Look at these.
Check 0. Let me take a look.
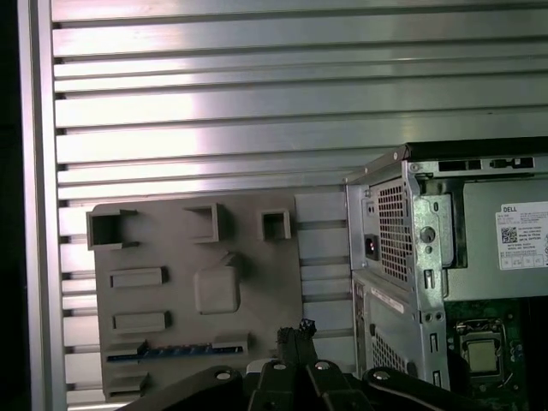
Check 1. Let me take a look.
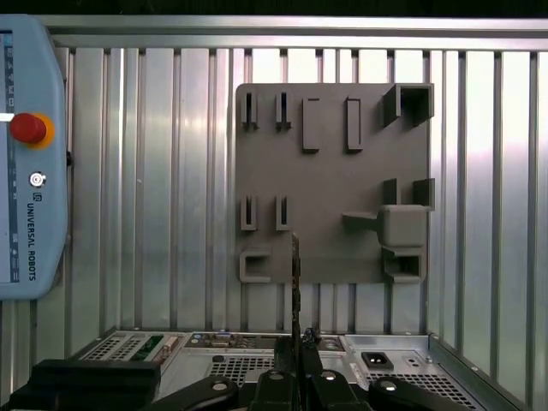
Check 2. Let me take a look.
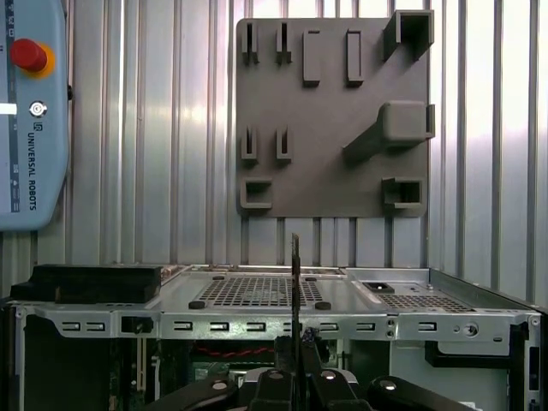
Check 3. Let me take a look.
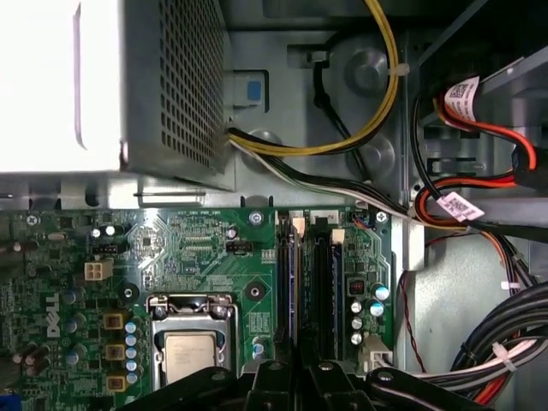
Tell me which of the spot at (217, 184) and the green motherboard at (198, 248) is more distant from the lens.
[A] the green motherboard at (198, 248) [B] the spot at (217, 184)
A
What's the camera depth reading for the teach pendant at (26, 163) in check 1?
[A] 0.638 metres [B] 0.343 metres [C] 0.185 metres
B
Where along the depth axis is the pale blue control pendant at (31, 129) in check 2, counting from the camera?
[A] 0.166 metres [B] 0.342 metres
B
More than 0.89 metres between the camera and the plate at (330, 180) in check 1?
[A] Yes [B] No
B
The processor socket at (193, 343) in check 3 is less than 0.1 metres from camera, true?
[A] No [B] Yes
A
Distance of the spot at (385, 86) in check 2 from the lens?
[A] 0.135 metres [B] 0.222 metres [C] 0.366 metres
C
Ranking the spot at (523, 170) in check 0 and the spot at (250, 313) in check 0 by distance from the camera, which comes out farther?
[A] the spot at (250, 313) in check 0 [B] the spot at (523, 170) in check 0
A
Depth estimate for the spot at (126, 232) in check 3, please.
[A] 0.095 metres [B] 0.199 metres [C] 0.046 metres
B
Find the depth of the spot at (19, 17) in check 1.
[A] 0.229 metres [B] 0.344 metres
B
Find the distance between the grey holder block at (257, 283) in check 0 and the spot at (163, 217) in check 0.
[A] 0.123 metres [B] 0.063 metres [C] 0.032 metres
A
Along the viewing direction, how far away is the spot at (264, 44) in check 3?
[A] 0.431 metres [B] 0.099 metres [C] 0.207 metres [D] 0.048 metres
C
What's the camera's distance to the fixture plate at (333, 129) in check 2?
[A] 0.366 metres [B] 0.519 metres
A
